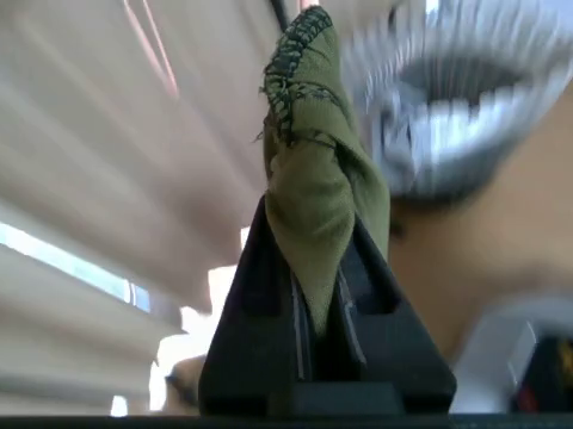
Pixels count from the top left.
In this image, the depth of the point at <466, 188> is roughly 110.7 cm.
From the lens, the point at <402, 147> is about 86.2 cm away.
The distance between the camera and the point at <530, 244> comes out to 110.7 cm.
